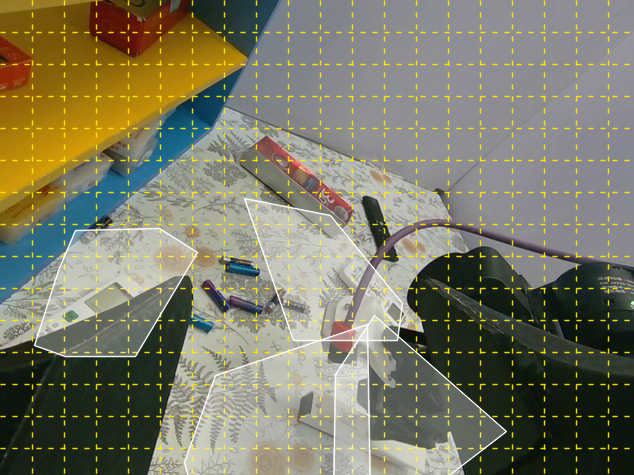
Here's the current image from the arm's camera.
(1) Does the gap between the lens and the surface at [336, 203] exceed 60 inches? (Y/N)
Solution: N.
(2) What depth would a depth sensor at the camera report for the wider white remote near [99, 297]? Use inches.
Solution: 14.0 inches.
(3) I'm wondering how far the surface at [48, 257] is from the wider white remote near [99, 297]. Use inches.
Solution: 2.5 inches.
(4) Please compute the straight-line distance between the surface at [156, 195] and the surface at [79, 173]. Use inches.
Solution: 4.3 inches.
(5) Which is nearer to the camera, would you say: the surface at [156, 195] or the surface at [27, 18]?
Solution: The surface at [27, 18].
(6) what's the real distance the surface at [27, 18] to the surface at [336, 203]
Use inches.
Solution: 17.7 inches.
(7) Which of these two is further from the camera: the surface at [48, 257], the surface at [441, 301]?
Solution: The surface at [48, 257].
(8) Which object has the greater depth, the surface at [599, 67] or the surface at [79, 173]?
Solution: The surface at [599, 67].
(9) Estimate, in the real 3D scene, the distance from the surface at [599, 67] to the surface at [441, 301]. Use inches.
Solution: 39.3 inches.
